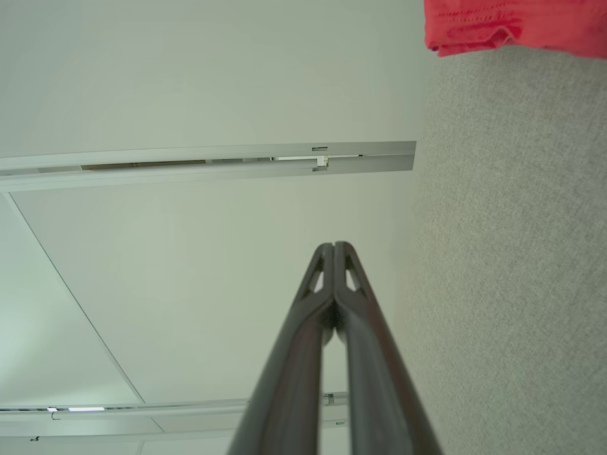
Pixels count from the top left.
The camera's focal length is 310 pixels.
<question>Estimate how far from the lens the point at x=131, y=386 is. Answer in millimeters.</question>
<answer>1303 millimeters</answer>
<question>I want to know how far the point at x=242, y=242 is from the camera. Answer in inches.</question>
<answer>34.6 inches</answer>
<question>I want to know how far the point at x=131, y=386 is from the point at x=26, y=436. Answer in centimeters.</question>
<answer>82.8 centimeters</answer>
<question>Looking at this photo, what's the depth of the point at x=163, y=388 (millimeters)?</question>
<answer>1295 millimeters</answer>
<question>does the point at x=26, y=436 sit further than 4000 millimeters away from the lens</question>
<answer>No</answer>
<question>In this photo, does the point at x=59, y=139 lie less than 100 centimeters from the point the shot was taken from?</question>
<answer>Yes</answer>
